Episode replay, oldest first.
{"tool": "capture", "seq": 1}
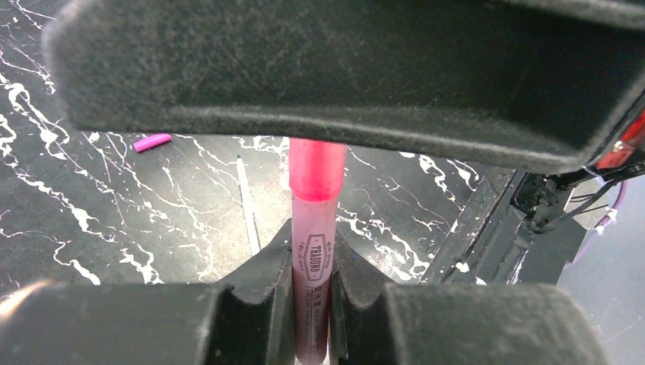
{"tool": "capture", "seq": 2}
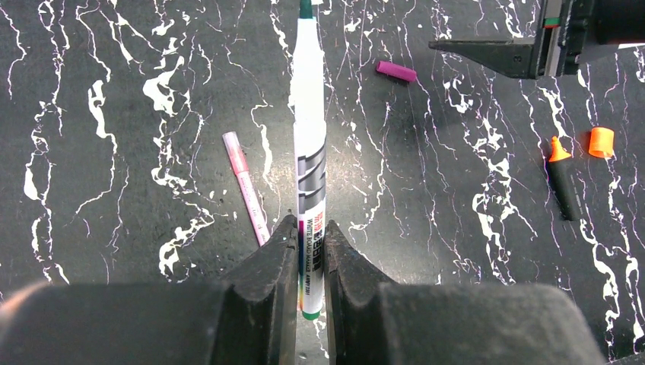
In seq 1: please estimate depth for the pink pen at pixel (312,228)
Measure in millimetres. 84
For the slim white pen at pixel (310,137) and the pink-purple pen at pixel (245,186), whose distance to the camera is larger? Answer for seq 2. pink-purple pen
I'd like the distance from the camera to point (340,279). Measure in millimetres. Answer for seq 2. 80
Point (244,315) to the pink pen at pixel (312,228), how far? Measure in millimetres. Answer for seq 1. 41
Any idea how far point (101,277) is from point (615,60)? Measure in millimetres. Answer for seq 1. 414
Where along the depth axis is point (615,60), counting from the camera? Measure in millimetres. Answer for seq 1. 44
